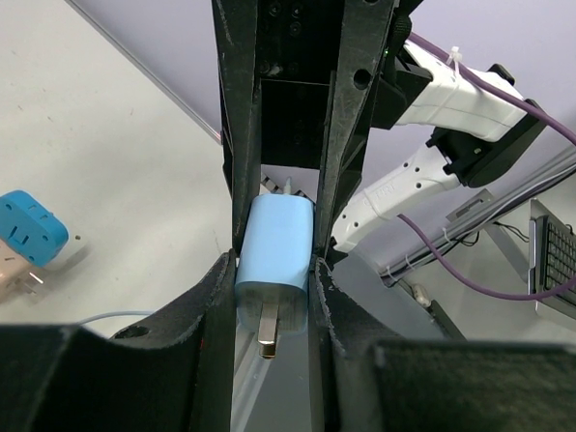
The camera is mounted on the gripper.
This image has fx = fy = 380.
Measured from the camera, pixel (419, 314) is 0.939 metres away.
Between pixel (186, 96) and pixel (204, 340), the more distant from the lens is pixel (186, 96).
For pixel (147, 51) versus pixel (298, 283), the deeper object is pixel (147, 51).
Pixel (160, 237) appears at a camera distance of 0.555 metres.
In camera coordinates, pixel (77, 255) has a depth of 0.458 metres.
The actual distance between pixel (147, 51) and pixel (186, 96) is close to 0.121 metres.
